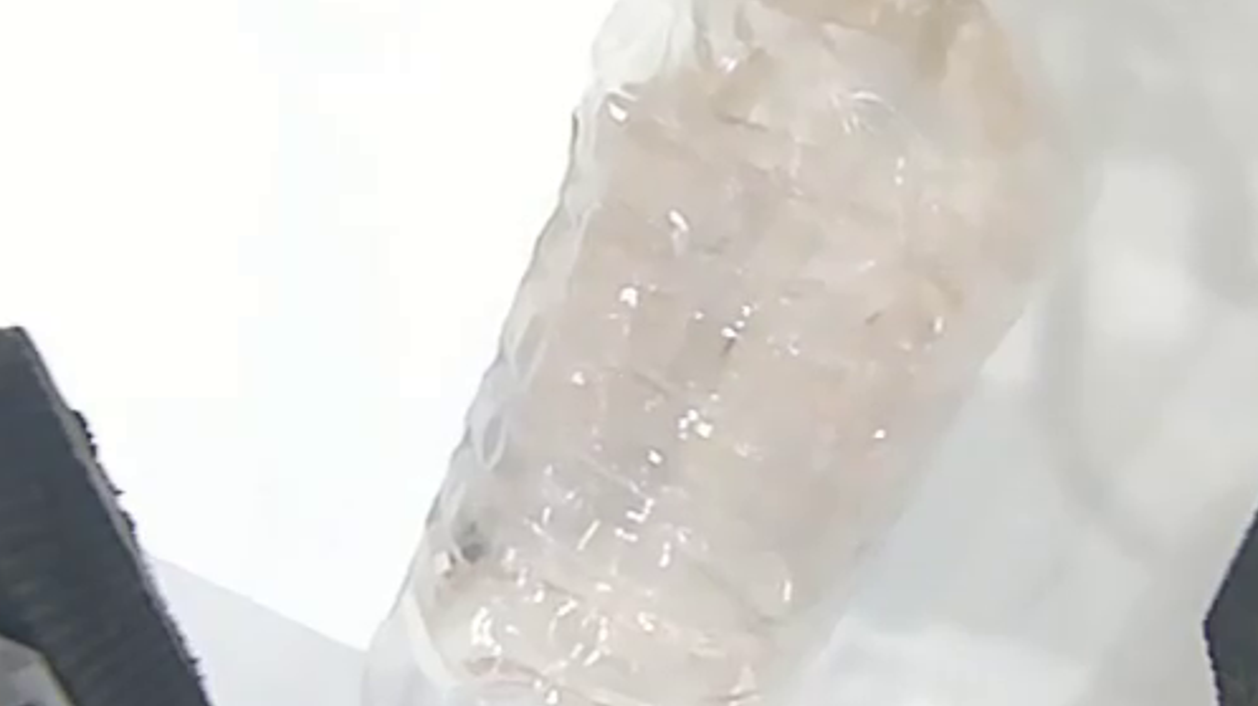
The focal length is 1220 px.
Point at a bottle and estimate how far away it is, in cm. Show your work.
Location: (818, 165)
Edge pixels: (560, 196), (961, 396)
Size in pixels = sqrt((961 - 560)^2 + (396 - 196)^2) = 448 px
Actual size: about 6.1 cm
Distance = focal length * actual size / size in pixels = 1220 * 6.1 / 448 = 16.6 cm
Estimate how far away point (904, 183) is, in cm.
15.2
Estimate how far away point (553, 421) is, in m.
0.17
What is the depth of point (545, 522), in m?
0.17
